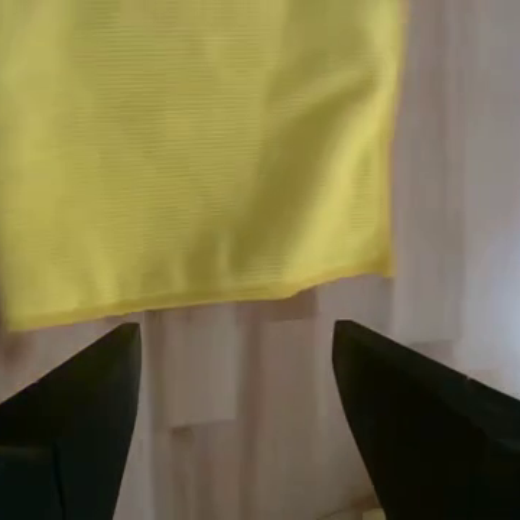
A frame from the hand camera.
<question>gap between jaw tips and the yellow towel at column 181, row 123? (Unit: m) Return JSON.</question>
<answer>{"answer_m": 0.136}</answer>
